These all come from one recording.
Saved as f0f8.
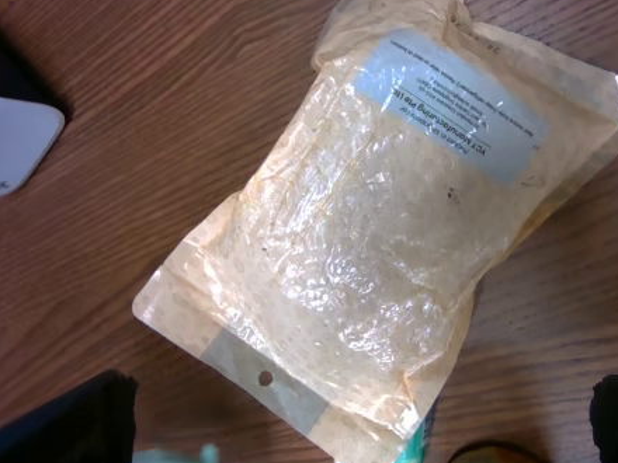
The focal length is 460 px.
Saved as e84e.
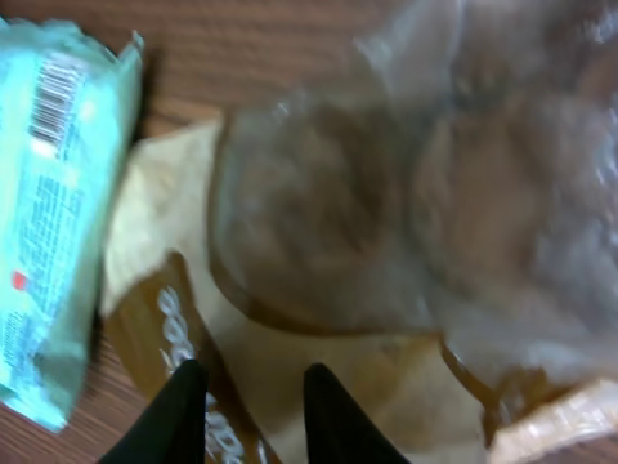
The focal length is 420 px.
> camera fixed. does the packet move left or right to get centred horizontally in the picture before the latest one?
left
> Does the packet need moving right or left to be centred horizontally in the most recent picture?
right
